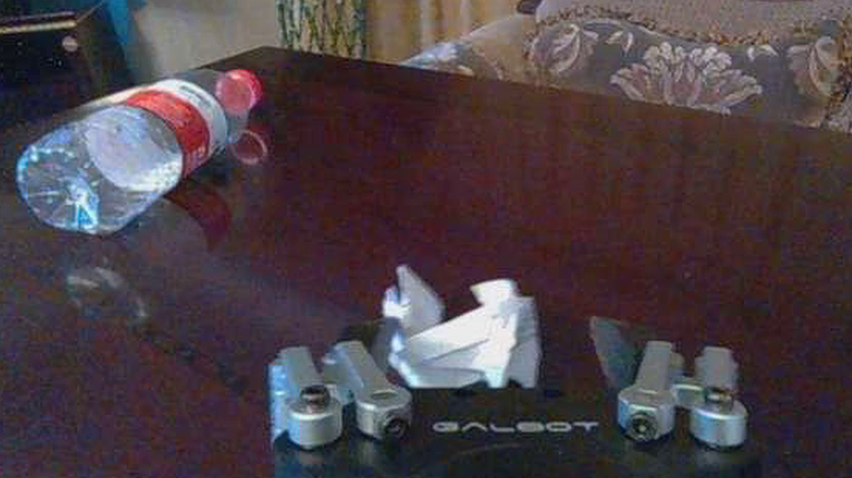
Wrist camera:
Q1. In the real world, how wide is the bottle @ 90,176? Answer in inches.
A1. roughly 2.2 in

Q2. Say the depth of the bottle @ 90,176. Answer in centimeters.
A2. Close to 31.7 cm.

